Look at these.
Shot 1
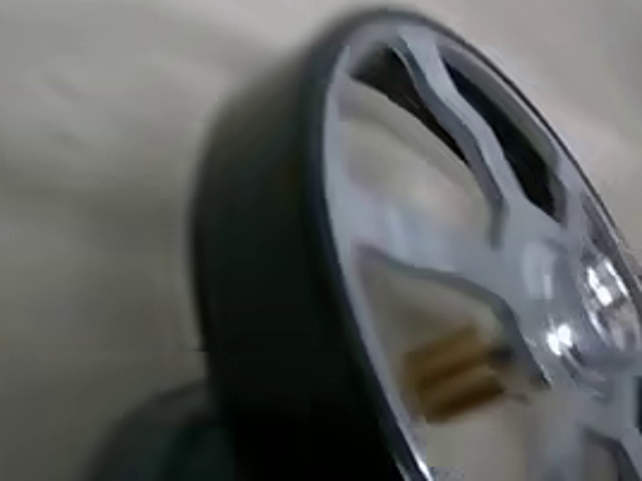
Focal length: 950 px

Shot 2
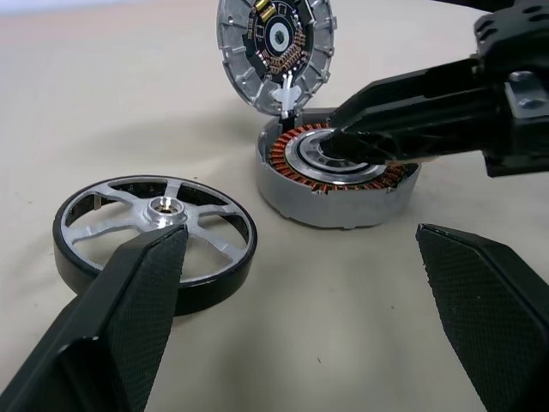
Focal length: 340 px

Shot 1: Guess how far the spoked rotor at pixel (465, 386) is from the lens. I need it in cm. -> Around 10.8 cm
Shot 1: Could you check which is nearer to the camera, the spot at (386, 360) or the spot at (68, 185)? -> The spot at (386, 360)
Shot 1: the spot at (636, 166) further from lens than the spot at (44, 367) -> Yes
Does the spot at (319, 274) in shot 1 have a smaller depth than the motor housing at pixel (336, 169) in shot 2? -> Yes
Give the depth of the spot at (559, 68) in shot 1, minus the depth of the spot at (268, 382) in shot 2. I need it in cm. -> 8.8 cm
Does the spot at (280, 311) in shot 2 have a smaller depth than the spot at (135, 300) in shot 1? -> No
